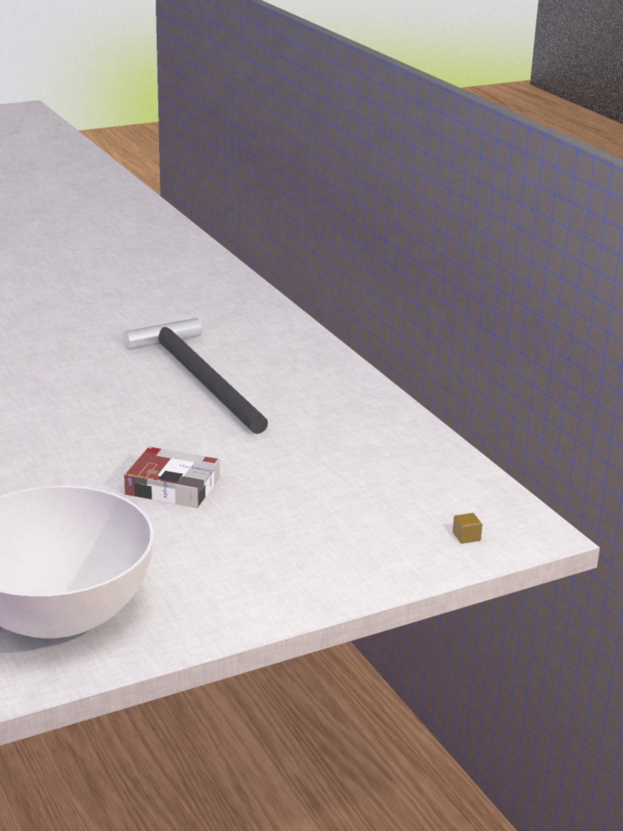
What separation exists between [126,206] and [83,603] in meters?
1.31

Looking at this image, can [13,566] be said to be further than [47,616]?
Yes

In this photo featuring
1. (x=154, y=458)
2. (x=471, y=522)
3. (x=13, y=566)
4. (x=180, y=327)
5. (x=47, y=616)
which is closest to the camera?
(x=47, y=616)

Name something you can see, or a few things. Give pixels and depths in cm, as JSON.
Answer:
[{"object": "bowl", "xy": [69, 558], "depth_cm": 145.7}, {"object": "box", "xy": [172, 476], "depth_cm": 159.6}]

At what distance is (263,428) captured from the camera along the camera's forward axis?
1746 millimetres

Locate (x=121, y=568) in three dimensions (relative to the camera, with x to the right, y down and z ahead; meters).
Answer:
(-0.195, 0.157, 1.431)

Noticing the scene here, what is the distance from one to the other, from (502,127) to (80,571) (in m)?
0.98

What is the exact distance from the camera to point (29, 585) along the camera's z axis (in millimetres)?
1433

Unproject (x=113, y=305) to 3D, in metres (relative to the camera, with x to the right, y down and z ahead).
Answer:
(-0.298, -0.165, 2.093)

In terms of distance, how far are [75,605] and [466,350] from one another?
1.10 metres

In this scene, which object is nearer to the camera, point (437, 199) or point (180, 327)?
point (180, 327)

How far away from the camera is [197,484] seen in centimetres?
158.3

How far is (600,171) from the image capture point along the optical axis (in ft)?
6.09

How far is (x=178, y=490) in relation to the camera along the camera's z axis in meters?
1.58

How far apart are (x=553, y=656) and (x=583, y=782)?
20.1cm

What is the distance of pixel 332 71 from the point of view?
2.46m

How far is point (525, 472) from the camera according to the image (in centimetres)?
216.0

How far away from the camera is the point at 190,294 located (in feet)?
7.01
